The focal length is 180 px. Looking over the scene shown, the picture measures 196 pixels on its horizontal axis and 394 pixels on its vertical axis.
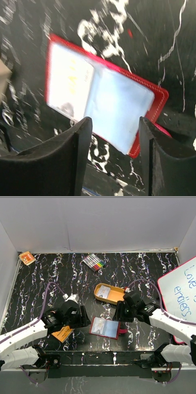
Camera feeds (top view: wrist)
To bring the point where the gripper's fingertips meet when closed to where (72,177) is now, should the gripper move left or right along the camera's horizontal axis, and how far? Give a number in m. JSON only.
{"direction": "left", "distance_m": 0.027}

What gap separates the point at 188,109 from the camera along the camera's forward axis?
0.545ft

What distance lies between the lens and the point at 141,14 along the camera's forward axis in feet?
0.52

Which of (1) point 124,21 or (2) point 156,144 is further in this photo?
(1) point 124,21

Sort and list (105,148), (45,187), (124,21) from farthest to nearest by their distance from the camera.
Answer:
(105,148) > (124,21) > (45,187)

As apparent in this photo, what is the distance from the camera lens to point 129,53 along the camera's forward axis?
0.18 meters

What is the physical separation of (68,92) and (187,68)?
0.15 meters

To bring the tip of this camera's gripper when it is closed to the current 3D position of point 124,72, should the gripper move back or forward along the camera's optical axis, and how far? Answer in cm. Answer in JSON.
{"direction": "forward", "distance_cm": 4.0}

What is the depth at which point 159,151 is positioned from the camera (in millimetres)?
74

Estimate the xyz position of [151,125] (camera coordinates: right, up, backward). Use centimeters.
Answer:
(3.6, -1.9, -11.6)

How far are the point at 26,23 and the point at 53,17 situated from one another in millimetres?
49

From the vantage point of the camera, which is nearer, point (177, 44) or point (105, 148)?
point (177, 44)

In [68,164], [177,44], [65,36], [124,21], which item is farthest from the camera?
[65,36]

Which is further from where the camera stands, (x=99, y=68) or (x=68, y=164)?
(x=99, y=68)

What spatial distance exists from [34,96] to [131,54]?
188mm

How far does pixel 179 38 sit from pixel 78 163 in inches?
5.11

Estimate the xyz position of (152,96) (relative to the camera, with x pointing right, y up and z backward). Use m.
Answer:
(0.055, 0.001, -0.172)

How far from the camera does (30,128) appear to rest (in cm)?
35.0

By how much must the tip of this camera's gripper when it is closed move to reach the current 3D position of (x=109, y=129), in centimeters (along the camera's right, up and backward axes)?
(0.0, -2.0, -7.2)

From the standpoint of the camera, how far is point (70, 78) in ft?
0.74

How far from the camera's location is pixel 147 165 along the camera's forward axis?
104mm

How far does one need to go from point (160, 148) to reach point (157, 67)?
11.0 cm

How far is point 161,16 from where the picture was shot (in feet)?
0.49

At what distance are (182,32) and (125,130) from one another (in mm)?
119

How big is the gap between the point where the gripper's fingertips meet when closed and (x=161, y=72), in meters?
0.07

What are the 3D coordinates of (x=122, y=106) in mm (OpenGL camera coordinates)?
(28, -10, -196)

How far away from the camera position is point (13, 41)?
27.8 centimetres
